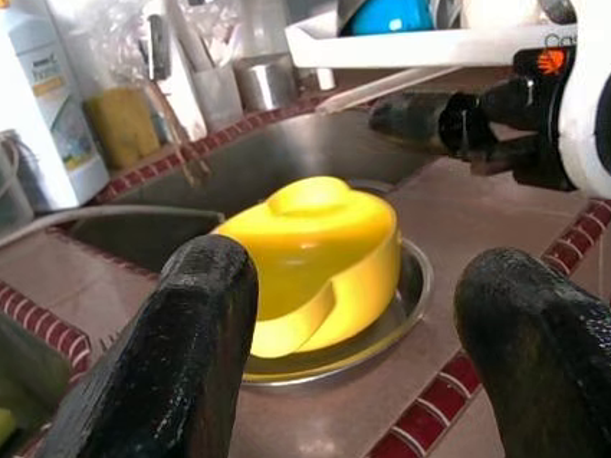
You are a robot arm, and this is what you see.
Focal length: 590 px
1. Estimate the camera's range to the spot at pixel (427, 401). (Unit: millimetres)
It's about 272 mm away.
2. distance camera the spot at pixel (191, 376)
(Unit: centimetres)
It's 6.4 cm away.
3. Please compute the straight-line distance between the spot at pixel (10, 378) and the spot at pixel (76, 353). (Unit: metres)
Close to 0.217 m.
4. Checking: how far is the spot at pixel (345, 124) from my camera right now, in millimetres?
Estimated at 780 mm.
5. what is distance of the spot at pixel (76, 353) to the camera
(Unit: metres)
Somewhere near 0.379 m.
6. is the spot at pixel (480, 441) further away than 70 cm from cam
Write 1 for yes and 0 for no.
0
